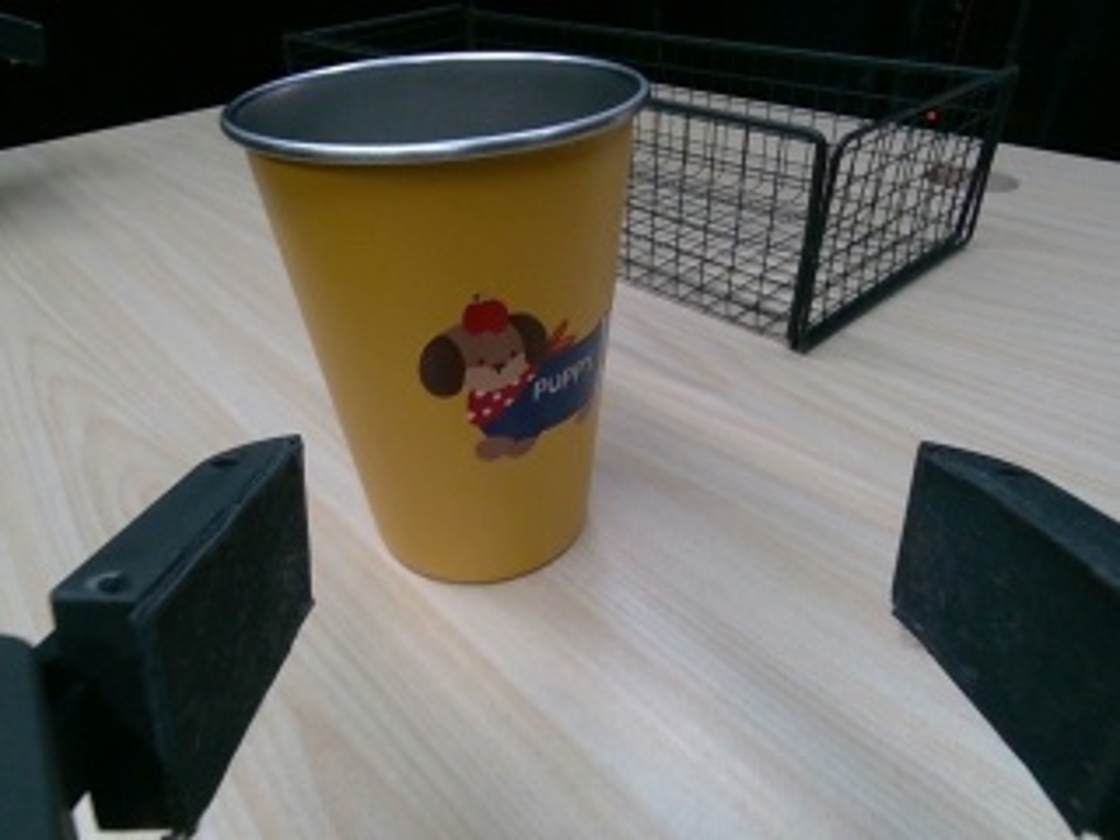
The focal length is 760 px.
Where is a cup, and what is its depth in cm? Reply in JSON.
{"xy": [442, 162], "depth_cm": 12.4}
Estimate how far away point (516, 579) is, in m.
0.195
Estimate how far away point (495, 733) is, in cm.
15.9
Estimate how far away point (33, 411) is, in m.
0.271
